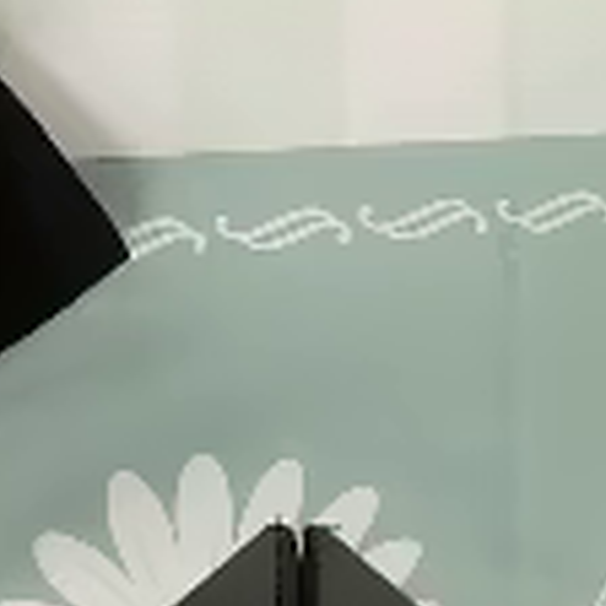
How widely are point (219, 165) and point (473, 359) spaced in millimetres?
81

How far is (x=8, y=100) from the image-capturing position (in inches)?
11.20

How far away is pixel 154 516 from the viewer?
31.3 cm

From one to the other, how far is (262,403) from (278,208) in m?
0.047

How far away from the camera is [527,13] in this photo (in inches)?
12.34

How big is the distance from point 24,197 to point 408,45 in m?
0.096

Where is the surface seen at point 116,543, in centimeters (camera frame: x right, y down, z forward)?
(-4.5, 5.8, 31.2)

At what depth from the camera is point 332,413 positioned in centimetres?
32.0

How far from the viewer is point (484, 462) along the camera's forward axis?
0.333 m

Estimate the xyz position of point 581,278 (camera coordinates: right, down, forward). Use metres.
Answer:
(0.071, -0.006, 0.330)

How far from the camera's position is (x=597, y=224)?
0.329m

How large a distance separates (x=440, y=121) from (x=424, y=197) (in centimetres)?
1.8

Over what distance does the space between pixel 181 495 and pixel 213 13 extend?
0.372 feet

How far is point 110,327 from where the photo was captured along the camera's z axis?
30.3cm

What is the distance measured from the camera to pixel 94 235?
29.5cm

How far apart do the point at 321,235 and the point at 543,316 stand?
0.062m

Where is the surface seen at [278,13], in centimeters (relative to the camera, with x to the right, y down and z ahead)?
(-0.5, -6.6, 29.9)

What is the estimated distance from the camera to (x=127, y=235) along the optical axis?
0.300 m
